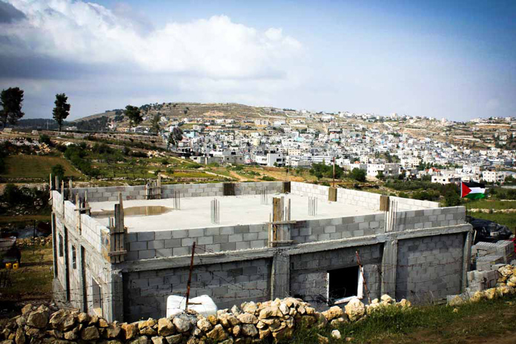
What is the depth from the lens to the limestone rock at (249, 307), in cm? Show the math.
Edges: (241, 307), (257, 307)
Real size across the view ≈ 34.3 cm
Size in the image = 257 - 241 = 16 px
Focal length ≈ 420 px
Distance from the camera = focal length · real size / size in the image = 420 · 34.3 / 16 = 900.4 cm
